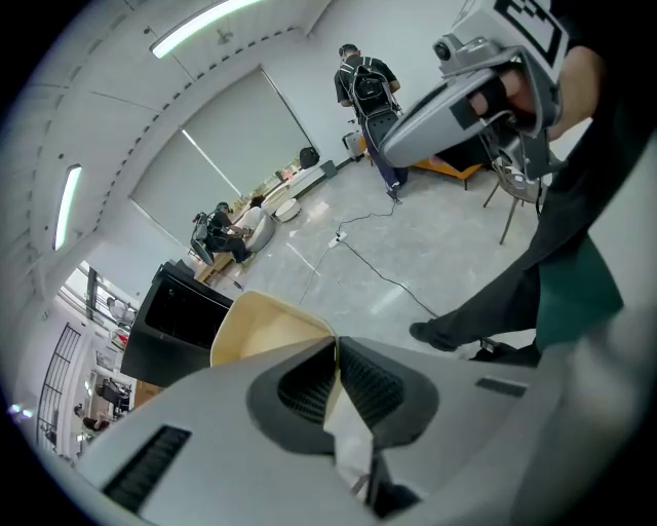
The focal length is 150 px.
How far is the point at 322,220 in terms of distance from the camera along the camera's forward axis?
2069 millimetres

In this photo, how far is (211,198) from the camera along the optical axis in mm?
2482

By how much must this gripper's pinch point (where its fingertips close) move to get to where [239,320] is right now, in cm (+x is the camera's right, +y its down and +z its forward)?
(-12.7, 2.3, 6.9)

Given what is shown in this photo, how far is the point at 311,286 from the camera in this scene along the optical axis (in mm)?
1470

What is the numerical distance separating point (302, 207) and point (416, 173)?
1.906 metres

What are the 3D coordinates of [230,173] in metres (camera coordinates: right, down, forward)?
(-1.891, -1.678, 2.399)

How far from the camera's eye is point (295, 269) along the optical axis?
1.732 m

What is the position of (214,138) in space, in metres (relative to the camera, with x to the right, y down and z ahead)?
(-2.060, -2.190, 1.911)

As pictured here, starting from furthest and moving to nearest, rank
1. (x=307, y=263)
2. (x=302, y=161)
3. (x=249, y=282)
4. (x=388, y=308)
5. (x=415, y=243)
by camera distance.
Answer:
(x=302, y=161) > (x=249, y=282) > (x=307, y=263) > (x=415, y=243) > (x=388, y=308)

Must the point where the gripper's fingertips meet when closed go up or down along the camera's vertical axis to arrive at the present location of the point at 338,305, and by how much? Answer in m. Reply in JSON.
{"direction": "down", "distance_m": 0.299}

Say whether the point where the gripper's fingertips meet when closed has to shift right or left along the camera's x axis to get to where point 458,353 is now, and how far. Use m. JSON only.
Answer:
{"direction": "right", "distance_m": 0.706}

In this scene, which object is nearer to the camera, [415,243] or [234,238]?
[415,243]

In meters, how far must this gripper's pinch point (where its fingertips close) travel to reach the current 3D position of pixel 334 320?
1.115

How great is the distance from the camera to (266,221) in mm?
2460

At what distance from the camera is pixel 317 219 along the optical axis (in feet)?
7.038

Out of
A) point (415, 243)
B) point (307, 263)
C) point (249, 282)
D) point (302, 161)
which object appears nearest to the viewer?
point (415, 243)

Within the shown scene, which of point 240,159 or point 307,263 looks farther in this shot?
point 240,159

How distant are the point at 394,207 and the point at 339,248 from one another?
2.465 feet

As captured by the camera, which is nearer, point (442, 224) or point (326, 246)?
point (442, 224)

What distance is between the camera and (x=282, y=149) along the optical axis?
2580 millimetres

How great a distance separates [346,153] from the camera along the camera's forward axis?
9.338 feet

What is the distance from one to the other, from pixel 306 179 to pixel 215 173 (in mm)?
1787

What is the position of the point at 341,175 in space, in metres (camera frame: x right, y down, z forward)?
(0.211, -1.676, 2.766)

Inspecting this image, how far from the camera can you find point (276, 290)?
167.7 centimetres

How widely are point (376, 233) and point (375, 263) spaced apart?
0.349 m

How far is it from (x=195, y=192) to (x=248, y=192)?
1.064 m

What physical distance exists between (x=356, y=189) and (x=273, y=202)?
58.85 inches
